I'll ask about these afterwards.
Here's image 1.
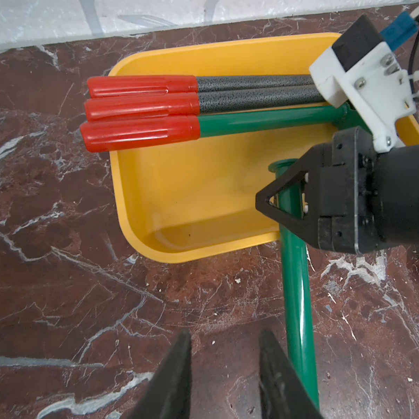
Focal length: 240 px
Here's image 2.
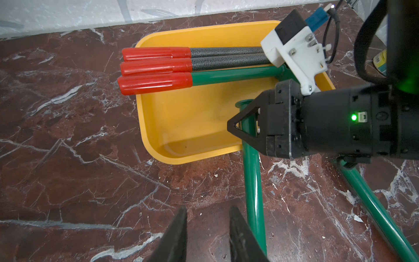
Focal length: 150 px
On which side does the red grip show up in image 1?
Left
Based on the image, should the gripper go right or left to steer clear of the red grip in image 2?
Right
